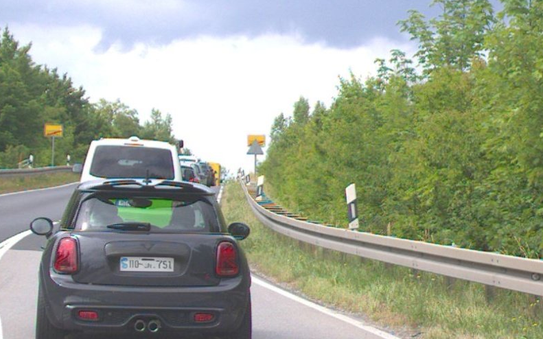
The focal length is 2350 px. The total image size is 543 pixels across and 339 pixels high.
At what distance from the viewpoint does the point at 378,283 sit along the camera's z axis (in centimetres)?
2737

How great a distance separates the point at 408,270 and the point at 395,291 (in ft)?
8.23

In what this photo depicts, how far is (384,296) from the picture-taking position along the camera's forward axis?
26.0 metres

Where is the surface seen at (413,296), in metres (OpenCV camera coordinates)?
(1.52, 1.35, 25.18)

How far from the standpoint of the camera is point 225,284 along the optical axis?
59.4ft

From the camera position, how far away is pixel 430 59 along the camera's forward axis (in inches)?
1587

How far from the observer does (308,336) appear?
2132 centimetres

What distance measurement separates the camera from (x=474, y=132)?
3424 centimetres

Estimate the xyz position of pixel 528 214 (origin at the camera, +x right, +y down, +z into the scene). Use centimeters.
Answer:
(318, 55, 2905)

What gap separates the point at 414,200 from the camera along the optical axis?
3495cm

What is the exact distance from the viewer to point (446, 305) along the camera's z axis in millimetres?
22625

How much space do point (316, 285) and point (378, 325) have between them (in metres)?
7.14

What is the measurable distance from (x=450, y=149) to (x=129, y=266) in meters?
16.6

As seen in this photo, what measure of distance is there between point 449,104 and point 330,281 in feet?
21.1

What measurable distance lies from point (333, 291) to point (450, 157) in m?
6.76

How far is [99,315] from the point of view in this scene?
59.6 ft

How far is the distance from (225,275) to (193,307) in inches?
14.2

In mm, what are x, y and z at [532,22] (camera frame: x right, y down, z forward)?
(2961, -1652, 26637)
